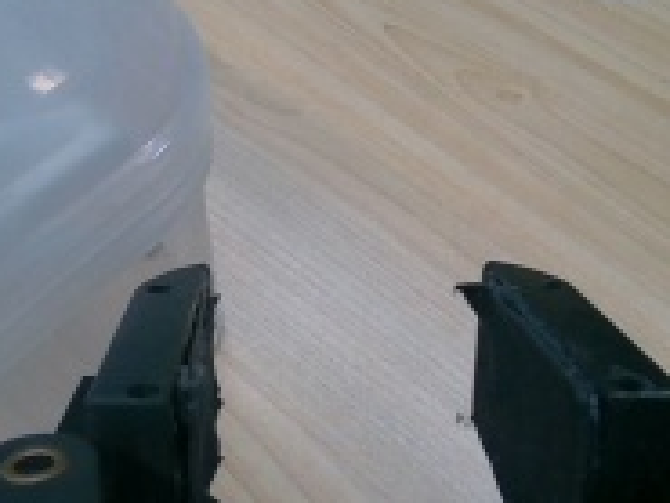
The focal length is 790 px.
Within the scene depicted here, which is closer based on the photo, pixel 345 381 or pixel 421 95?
pixel 345 381

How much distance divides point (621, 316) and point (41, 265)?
193 mm

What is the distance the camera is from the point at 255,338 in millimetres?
257

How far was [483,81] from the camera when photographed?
322 mm

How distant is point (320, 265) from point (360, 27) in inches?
4.70

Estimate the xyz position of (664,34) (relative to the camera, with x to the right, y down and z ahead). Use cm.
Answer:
(13.7, -9.1, 34.0)

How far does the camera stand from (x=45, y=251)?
0.149 meters

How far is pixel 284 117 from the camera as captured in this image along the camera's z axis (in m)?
0.308

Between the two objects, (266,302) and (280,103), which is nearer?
(266,302)

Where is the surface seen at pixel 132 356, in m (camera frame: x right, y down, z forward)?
(-0.021, 0.011, 0.081)

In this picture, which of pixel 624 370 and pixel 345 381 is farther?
pixel 345 381

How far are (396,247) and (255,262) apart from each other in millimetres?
50

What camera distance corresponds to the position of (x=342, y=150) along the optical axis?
0.984ft

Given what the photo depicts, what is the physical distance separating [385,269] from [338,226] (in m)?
0.024

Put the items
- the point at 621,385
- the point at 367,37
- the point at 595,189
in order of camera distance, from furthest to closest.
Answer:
1. the point at 367,37
2. the point at 595,189
3. the point at 621,385

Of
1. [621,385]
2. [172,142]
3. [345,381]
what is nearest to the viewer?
[621,385]

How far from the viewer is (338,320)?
0.262 metres

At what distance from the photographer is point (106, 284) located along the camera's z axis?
165 mm

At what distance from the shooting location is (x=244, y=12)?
13.39 inches

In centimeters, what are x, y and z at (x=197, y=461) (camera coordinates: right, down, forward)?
(-1.4, 2.1, 7.7)

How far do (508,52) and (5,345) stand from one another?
248mm

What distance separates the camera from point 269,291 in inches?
10.49

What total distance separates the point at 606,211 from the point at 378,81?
10.1 centimetres
